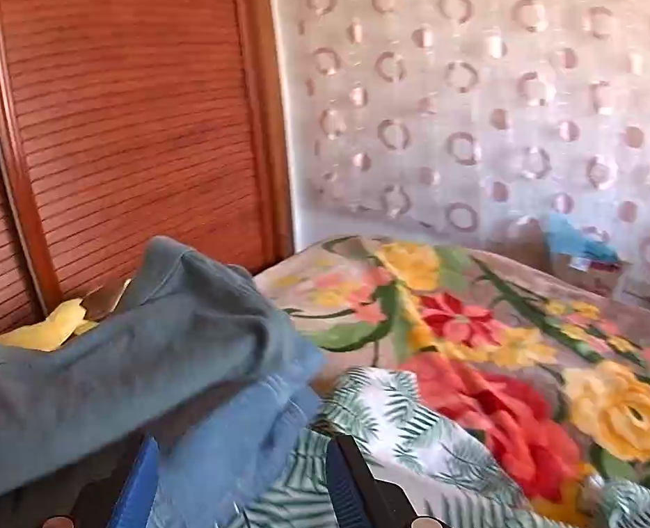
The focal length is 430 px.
Measured from the camera, the closer of the surface at (565, 233) and the surface at (615, 364) is the surface at (615, 364).
Of the surface at (282, 442) and the surface at (154, 360), the lower depth value goes to the surface at (154, 360).
From the viewpoint of this photo, the surface at (476, 270) is 119.3 cm away.
The range from the camera to the surface at (470, 278) is 116.3 cm.
In this image, the depth of the surface at (423, 309) is roughly 104.2 cm.
